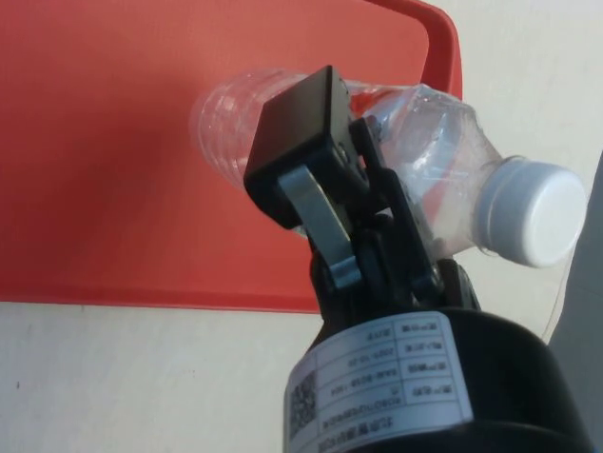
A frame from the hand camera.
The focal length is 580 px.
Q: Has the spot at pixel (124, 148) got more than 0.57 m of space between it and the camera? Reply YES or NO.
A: NO.
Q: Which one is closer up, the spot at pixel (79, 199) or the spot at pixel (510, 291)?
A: The spot at pixel (79, 199).
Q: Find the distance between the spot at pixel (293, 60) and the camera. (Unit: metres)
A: 0.428 m.
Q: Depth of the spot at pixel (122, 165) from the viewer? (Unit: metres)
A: 0.396 m.
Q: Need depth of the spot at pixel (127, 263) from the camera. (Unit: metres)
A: 0.415 m.
